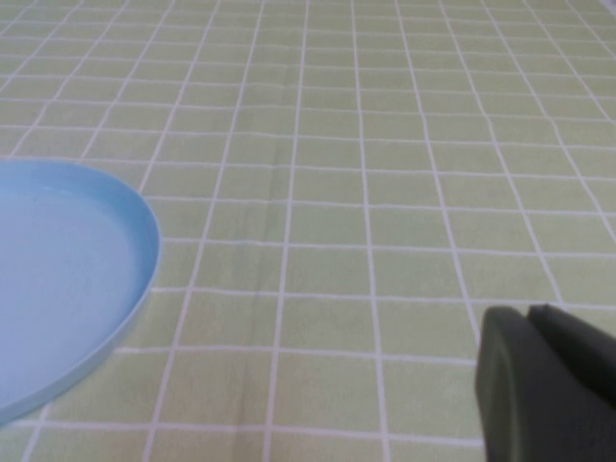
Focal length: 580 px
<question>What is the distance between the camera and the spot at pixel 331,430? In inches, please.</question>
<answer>The spot at pixel 331,430 has a depth from the camera of 10.1in.</answer>
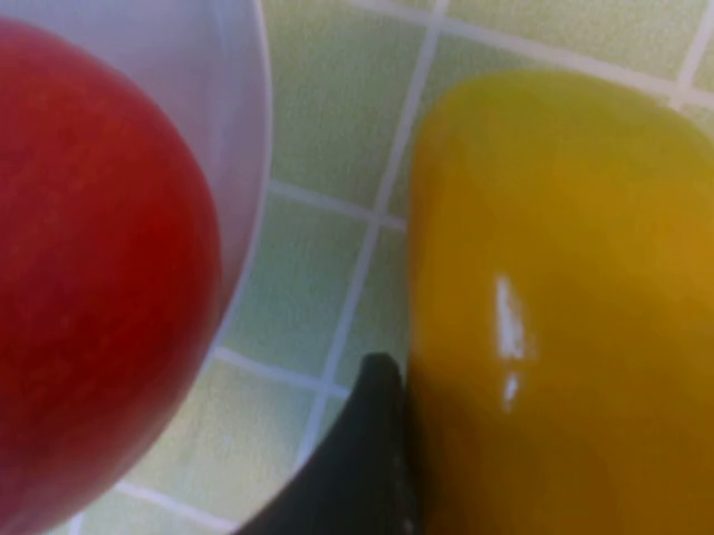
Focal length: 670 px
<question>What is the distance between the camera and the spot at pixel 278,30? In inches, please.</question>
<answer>The spot at pixel 278,30 has a depth from the camera of 5.8in.</answer>
